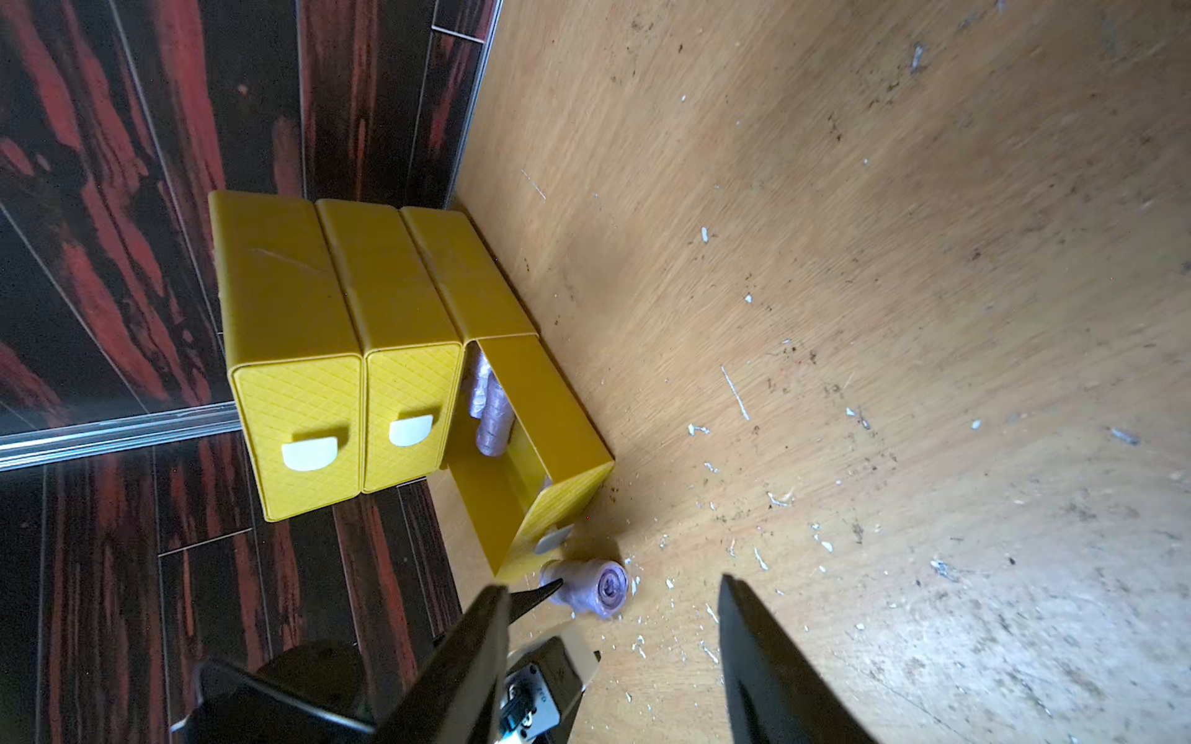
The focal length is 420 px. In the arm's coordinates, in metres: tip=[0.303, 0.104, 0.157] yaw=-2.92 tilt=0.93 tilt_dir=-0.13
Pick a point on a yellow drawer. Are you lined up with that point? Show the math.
Yellow drawer: at (411, 345)
Going straight down, the gripper lands at: (871, 450)
Gap right in the image ≈ -0.278 m
Gap up in the image ≈ 0.024 m
Image right, in the arm's axes = (cos(yaw), sin(yaw)) = (cos(-2.92), sin(-2.92)) = (-0.976, -0.220)
Image up, in the arm's axes = (-sin(yaw), cos(yaw)) = (0.220, -0.976)
Move = gap right × image right + gap up × image up = -0.278 × (-0.976, -0.220) + 0.024 × (0.220, -0.976) = (0.277, 0.038) m
Target = tip + move = (0.303, 0.104) + (0.277, 0.038) = (0.580, 0.142) m
Distance to move = √(0.277² + 0.038²) = 0.280 m
Lined up (within 0.02 m)? 0.280 ≥ 0.02, so no
